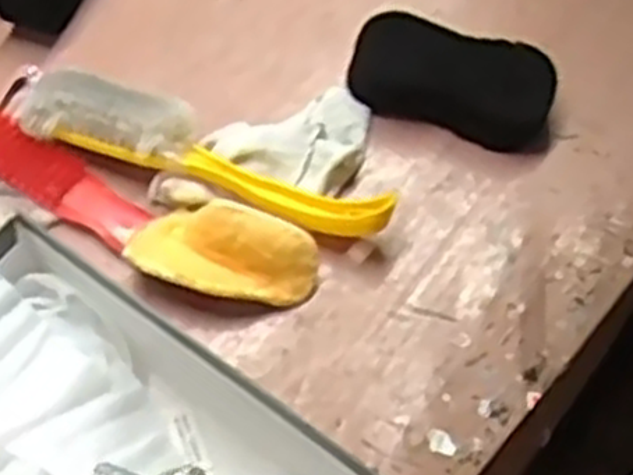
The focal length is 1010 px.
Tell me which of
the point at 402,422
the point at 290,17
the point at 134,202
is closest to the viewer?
the point at 402,422

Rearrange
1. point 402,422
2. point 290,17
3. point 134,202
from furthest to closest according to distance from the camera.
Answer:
1. point 290,17
2. point 134,202
3. point 402,422

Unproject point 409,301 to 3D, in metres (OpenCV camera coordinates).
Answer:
(0.054, 0.038, 0.589)

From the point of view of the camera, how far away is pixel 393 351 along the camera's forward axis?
574mm

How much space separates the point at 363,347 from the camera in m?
0.57

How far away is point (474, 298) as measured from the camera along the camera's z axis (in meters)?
0.58

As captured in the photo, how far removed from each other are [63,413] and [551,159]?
33.9cm

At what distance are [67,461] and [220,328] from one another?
12.8 centimetres

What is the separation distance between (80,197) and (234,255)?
0.11 m

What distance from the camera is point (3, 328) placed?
19.22 inches

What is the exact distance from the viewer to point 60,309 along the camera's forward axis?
0.52 meters

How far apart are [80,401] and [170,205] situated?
147 millimetres

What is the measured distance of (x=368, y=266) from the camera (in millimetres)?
606

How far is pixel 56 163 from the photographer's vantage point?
0.60 m

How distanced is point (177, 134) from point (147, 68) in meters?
0.09

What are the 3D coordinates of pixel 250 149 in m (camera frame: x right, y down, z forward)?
(-0.040, -0.053, 0.614)

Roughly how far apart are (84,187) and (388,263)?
18.9cm

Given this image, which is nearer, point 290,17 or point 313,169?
point 313,169

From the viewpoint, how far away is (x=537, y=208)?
24.71 inches

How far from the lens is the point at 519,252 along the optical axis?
59.9 cm

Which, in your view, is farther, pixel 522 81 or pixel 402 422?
pixel 522 81

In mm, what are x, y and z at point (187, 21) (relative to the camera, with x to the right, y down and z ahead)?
(-86, -143, 678)
